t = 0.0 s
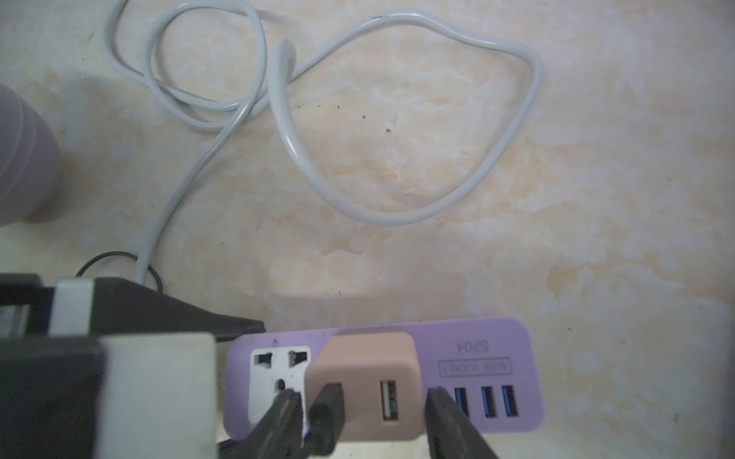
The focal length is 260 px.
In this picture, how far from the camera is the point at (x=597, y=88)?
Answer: 7.1 inches
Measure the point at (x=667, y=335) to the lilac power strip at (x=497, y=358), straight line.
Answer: 4.3 inches
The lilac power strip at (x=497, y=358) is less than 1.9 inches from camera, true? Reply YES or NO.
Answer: NO
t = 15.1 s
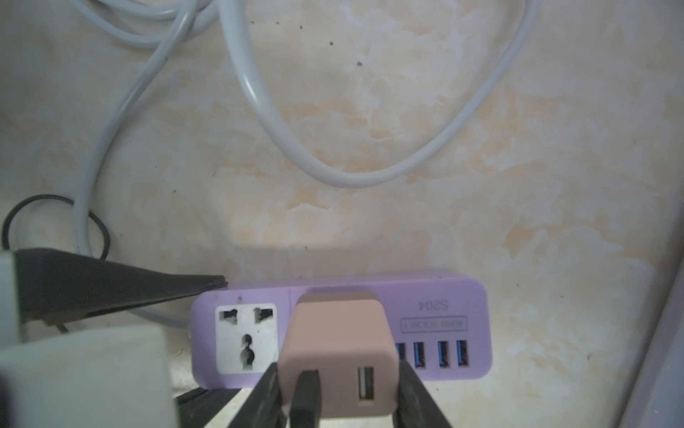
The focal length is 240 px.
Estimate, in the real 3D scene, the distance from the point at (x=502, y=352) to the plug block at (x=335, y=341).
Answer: 5.2 inches
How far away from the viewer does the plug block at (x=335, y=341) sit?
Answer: 3.2 inches
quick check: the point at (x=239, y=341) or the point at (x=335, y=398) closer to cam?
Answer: the point at (x=335, y=398)
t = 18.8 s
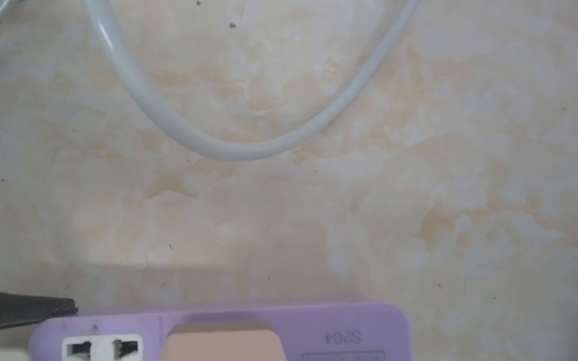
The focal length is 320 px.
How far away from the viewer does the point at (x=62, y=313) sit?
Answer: 4.4 inches
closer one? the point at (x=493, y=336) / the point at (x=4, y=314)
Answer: the point at (x=4, y=314)
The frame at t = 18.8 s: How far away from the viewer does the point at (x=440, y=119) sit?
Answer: 7.6 inches
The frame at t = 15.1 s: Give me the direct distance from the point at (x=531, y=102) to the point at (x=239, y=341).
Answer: 8.6 inches
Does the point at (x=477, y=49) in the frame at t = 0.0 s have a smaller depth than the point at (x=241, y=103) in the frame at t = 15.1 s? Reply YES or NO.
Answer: NO
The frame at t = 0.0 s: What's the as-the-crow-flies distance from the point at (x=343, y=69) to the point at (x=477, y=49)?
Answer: 4.2 inches
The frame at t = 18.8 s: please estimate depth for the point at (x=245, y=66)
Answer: 7.0 inches
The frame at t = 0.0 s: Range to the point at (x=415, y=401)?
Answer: 3.2 inches
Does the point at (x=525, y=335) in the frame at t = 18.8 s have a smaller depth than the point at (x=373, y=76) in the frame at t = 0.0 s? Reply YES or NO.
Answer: YES
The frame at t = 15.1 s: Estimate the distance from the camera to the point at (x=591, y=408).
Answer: 5.9 inches
